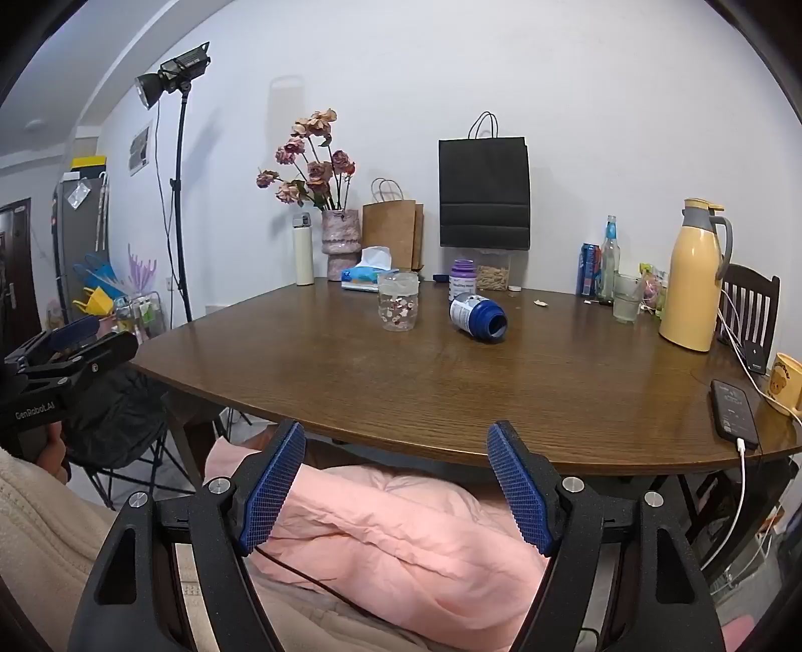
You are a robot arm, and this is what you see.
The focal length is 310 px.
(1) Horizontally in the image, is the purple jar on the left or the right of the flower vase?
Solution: right
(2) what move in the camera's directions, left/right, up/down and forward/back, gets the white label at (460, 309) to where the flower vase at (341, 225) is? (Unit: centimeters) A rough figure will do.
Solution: left by 28 / up by 32 / forward by 44
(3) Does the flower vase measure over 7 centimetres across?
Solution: Yes.
